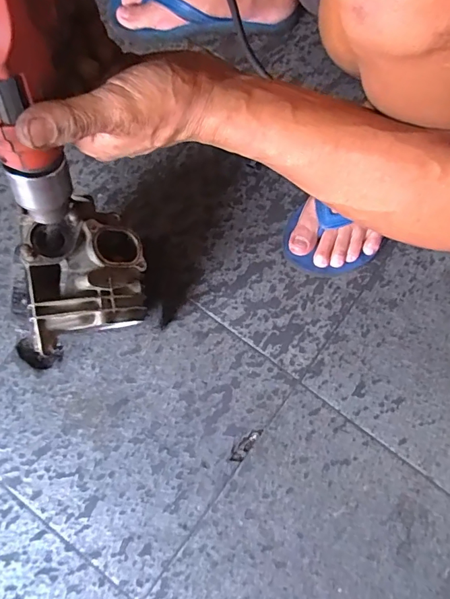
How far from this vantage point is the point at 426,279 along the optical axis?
54.0cm

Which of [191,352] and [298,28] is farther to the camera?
[298,28]

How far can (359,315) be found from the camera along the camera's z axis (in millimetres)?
534

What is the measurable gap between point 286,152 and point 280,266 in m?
0.265

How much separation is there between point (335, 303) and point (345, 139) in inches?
11.09

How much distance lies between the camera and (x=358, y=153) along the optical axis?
28.3 cm

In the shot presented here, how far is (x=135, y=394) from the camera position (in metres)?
0.518

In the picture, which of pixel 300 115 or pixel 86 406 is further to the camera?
pixel 86 406

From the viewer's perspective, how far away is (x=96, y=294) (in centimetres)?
38.4

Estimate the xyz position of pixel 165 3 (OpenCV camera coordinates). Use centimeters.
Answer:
(-7.9, -39.2, 57.7)

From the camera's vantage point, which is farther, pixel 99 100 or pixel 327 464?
pixel 327 464

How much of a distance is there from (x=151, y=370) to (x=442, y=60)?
422mm

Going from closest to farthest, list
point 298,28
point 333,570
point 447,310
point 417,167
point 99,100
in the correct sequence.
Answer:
point 99,100
point 417,167
point 333,570
point 447,310
point 298,28

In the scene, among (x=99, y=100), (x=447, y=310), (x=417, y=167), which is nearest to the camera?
(x=99, y=100)

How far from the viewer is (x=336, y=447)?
50.2 cm

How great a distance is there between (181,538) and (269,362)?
0.220 meters

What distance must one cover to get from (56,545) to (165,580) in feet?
0.418

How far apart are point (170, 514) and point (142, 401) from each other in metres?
0.129

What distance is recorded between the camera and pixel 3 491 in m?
0.498

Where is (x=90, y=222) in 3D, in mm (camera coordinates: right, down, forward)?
(-118, -68, 383)

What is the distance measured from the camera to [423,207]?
11.29 inches

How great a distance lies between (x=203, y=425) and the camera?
1.670 feet

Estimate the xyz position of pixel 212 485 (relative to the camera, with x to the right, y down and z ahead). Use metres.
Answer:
(-0.014, 0.212, 0.496)
